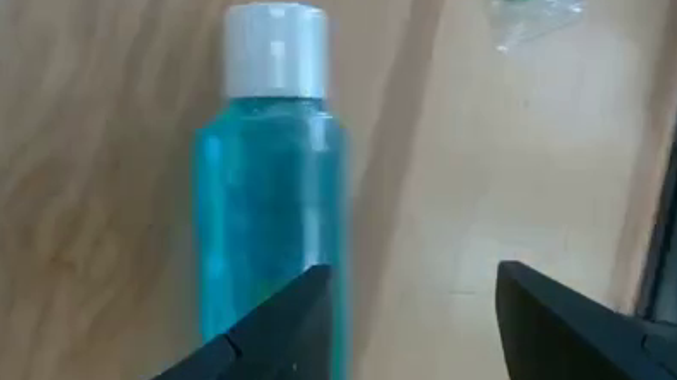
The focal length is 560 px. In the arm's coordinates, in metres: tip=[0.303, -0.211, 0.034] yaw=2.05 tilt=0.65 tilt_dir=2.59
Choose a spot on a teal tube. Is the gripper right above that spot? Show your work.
Teal tube: at (268, 235)
Spot straight below the gripper: (319, 250)
Gap right in the image ≈ -0.023 m
Gap up in the image ≈ 0.008 m
Image right, in the arm's axes = (cos(yaw), sin(yaw)) = (cos(2.05), sin(2.05)) = (-0.461, 0.887)
Image up, in the arm's axes = (-sin(yaw), cos(yaw)) = (-0.887, -0.461)
Move = gap right × image right + gap up × image up = -0.023 × (-0.461, 0.887) + 0.008 × (-0.887, -0.461) = (0.004, -0.024) m
Goal = tip + move = (0.303, -0.211) + (0.004, -0.024) = (0.307, -0.235) m
Length of the move = √(0.004² + (-0.024)²) = 0.024 m
Lined up (within 0.02 m)? 0.024 ≥ 0.02, so no
